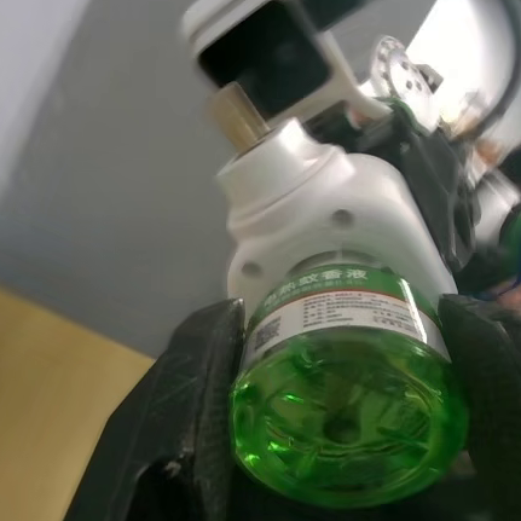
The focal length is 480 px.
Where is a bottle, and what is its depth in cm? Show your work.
Pixel: (349, 411)
Opposite edges: (349, 264), (349, 507)
Size in the image = 507 − 264 = 243 px
Physical size ≈ 4.7 cm
Depth = focal length × physical size ÷ size in the image = 480 × 4.7 ÷ 243 = 9.3 cm
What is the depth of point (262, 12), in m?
0.151
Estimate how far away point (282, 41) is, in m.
0.157
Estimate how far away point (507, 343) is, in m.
0.073
